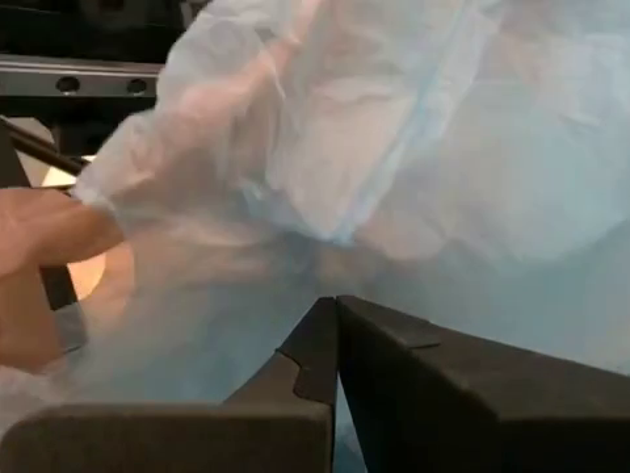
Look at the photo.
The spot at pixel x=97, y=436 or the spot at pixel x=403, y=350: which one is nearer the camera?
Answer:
the spot at pixel x=97, y=436
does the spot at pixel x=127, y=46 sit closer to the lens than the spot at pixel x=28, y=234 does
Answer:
no
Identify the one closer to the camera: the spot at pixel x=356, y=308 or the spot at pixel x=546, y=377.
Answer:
the spot at pixel x=546, y=377
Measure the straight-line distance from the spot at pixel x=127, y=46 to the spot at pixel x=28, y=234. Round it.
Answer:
8 cm
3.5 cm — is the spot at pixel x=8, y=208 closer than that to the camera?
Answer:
no
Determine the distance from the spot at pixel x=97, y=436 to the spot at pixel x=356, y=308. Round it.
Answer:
6 cm
